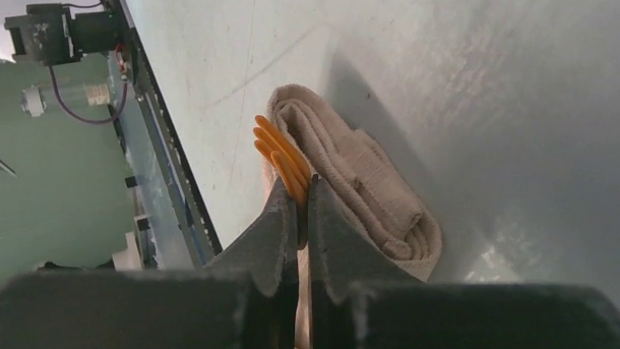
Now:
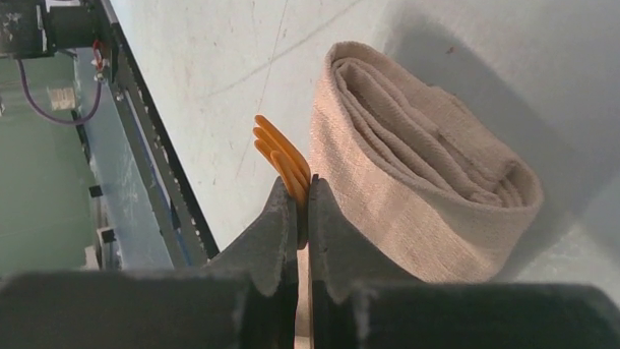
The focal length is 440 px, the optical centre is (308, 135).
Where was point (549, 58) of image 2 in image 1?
[438, 116]
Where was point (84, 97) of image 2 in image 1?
[117, 92]
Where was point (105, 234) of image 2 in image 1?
[140, 222]
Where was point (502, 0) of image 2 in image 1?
[402, 56]
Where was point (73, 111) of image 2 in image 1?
[109, 105]
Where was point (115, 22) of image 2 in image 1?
[133, 28]
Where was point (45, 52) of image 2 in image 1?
[72, 58]
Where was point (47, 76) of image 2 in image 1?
[84, 73]
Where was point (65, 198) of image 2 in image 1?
[109, 185]
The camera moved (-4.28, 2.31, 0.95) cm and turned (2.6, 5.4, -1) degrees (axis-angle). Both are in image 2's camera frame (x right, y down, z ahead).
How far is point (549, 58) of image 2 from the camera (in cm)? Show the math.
Match in image 1: (438, 116)
Lens distortion: small
Without the rotation = (438, 116) rotated by (-2.6, -5.4, 1) degrees = (394, 138)
Shift in x = 394 − 549 = -155 px
Pixels from centre = 394 − 308 = 86 px
Depth = (focal length × move right − pixels from centre × move ahead) ÷ shift = (440 × (-4.28) − 86 × 0.95) ÷ (-155) = (-1883.2 − 81.7) ÷ (-155) = -1964.9 ÷ (-155) = 12.7 cm
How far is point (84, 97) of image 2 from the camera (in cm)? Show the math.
Match in image 1: (117, 92)
Lens distortion: small
Without the rotation = (117, 92) rotated by (-2.6, -5.4, 1) degrees = (67, 107)
Shift in x = 67 − 84 = -17 px
Pixels from centre = 67 − 308 = -241 px
Depth = (focal length × move right − pixels from centre × move ahead) ÷ shift = (440 × (-4.28) − (-241) × 0.95) ÷ (-17) = (-1883.2 − (-228.95)) ÷ (-17) = -1654.25 ÷ (-17) = 97.3 cm
